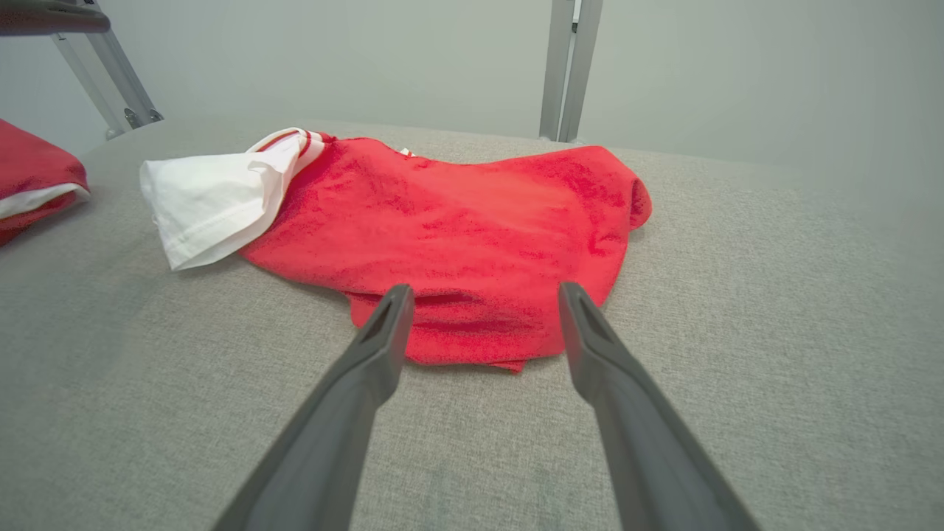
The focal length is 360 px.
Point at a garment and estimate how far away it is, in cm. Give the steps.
Position in the image: (473, 231)
Opposite edges: (161, 235), (621, 262)
Apparent span = √((621 − 161)² + (262 − 235)²) = 461 px
Real span ≈ 31.8 cm
Distance from the camera = focal length × real span ÷ apparent span = 360 × 31.8 ÷ 461 = 24.8 cm
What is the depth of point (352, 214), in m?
0.26
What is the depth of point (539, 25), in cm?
60.2
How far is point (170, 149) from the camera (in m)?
0.42
